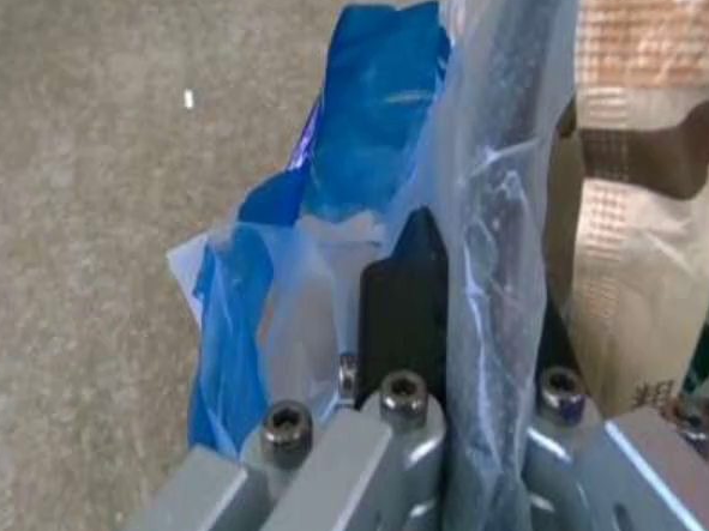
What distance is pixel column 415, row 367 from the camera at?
Roughly 110 millimeters.
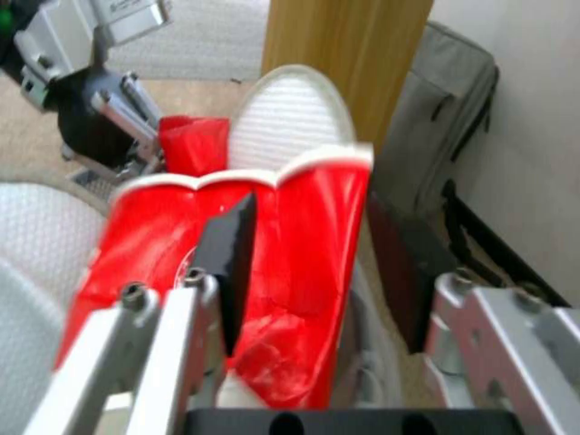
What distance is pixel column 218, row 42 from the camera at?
Roughly 1409 millimeters.
